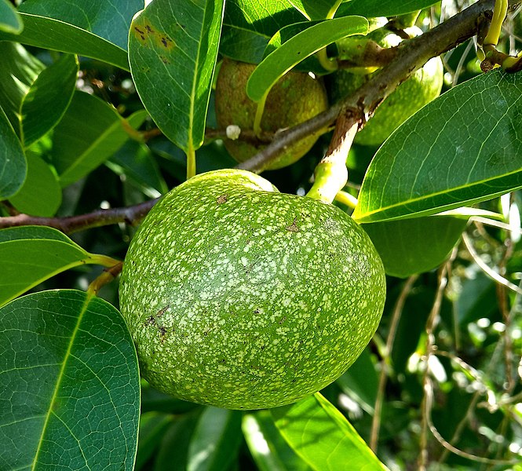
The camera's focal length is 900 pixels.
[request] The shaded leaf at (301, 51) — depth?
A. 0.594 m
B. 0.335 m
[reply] B
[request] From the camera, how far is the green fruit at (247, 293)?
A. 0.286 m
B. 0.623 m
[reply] A
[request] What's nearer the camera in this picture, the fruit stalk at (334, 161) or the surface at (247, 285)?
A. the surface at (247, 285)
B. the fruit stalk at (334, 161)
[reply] A
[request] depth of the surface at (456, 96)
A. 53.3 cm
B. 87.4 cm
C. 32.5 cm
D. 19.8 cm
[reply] C
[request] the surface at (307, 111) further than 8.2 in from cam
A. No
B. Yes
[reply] B
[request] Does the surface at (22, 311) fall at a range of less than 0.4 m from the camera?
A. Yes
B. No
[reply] A
